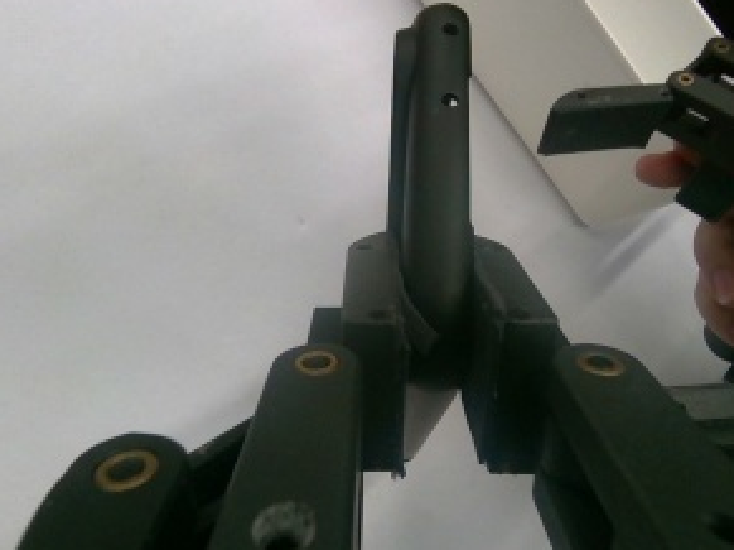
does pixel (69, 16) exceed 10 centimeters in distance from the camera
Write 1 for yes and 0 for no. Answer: 1
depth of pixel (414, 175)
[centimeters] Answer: 10.0
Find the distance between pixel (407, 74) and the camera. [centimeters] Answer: 12.0
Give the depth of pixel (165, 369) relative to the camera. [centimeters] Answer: 24.1
